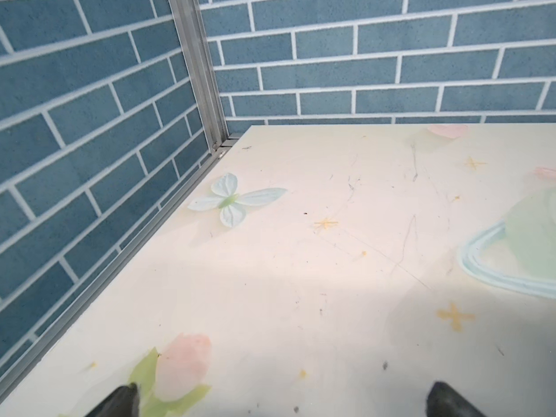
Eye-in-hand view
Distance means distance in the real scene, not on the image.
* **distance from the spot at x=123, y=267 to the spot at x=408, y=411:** 262 millimetres
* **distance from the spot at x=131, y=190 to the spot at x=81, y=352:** 226 millimetres
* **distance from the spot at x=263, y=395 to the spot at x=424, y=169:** 294 millimetres
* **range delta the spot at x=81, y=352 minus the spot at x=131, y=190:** -184 millimetres
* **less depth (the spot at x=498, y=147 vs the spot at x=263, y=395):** The spot at x=263, y=395
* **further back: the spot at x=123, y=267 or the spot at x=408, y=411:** The spot at x=123, y=267
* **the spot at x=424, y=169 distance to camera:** 354 millimetres
